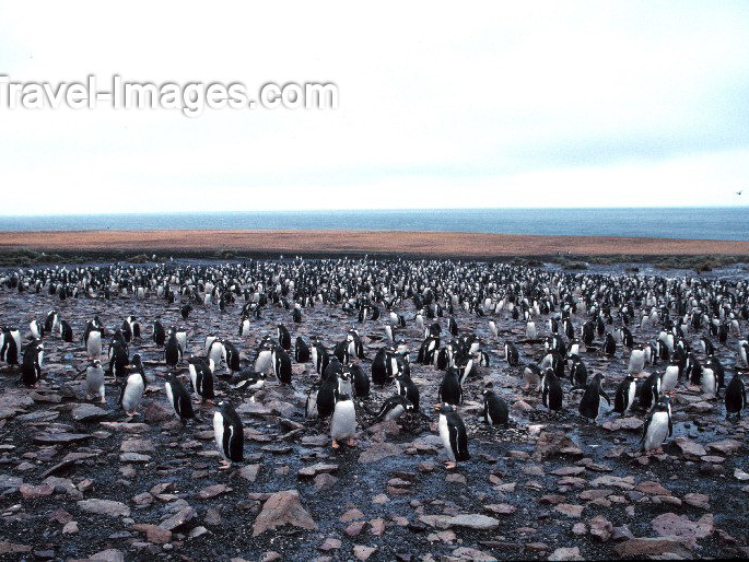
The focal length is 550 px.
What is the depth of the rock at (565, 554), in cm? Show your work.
Endpoints: (547, 559), (583, 558)
Physical span ~ 36.5 cm
Apparent span = sqrt((583 - 547)**2 + (559 - 558)**2) = 36 px
Depth = focal length * physical span / apparent span = 550 * 36.5 / 36 = 557.6 cm
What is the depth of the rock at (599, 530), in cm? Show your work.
Endpoints: (601, 515), (601, 541)
Physical span ~ 27.9 cm
Apparent span = 541 - 515 = 26 px
Depth = focal length * physical span / apparent span = 550 * 27.9 / 26 = 590.2 cm
